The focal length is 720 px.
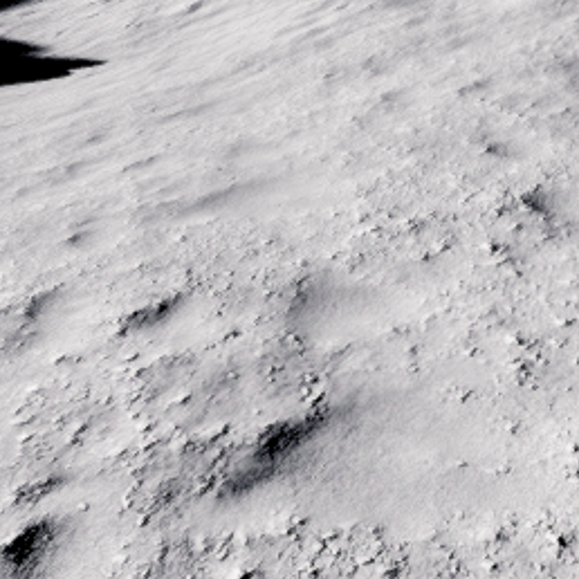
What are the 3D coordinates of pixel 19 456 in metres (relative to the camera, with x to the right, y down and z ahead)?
(-1.54, 0.96, 3.93)

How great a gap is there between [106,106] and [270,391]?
31.3 ft

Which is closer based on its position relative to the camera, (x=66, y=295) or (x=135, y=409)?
(x=135, y=409)

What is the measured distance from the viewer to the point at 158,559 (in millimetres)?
3112

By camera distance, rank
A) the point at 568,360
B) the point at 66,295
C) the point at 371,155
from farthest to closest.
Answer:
the point at 371,155 → the point at 66,295 → the point at 568,360

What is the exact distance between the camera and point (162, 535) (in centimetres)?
326

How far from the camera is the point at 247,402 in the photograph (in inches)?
165

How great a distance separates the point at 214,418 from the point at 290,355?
77cm

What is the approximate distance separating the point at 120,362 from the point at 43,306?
1.30 meters

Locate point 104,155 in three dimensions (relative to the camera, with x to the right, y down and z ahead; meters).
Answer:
(-2.43, -1.64, 9.85)

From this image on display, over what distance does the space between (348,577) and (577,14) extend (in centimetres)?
1082

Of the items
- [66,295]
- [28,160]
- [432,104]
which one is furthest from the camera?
[28,160]

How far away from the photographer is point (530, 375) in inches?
162

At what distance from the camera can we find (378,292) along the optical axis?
529 centimetres

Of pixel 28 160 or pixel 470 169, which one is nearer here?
pixel 470 169

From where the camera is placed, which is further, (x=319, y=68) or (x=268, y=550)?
(x=319, y=68)

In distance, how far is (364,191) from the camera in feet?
23.3

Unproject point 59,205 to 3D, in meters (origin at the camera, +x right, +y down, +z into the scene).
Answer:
(-2.50, -0.84, 8.06)

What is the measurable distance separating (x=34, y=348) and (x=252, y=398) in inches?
72.0

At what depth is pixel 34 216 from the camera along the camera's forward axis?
25.7 feet

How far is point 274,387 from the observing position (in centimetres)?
432

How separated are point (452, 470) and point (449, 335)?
129cm

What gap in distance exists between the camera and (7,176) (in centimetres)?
974
